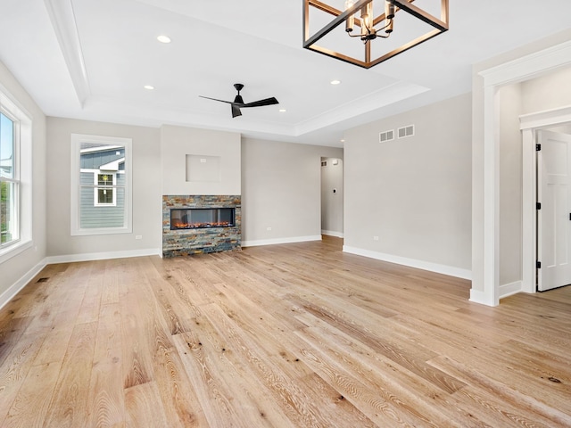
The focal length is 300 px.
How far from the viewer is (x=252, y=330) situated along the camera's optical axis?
2715 millimetres

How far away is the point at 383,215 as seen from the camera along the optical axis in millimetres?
5863

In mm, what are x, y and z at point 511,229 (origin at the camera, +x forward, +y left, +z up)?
(3707, -2804, -194)

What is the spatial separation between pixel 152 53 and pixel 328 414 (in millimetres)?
4044

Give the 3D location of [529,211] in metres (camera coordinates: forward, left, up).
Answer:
(3.79, -3.09, 0.03)

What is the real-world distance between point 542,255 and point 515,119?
1.75m

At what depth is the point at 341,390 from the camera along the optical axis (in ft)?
6.06

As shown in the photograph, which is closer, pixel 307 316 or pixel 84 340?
pixel 84 340

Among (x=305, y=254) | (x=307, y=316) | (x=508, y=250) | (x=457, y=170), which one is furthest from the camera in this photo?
(x=305, y=254)

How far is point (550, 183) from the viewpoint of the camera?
391 centimetres

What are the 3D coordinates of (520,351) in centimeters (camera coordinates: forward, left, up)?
(232, -182, -107)

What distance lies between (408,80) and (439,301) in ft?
9.31

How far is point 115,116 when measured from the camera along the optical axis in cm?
562

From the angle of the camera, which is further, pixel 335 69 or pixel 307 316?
pixel 335 69

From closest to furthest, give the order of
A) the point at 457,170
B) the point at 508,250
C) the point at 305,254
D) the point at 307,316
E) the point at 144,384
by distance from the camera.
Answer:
the point at 144,384
the point at 307,316
the point at 508,250
the point at 457,170
the point at 305,254

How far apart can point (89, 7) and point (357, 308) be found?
3.93 m

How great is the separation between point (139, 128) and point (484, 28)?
20.1ft

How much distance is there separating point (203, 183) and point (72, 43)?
3616mm

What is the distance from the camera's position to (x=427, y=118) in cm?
500

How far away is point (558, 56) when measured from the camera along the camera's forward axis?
282 centimetres

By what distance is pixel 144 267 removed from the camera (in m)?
5.32

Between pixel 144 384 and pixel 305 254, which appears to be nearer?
pixel 144 384

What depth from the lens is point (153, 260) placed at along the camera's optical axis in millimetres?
5863
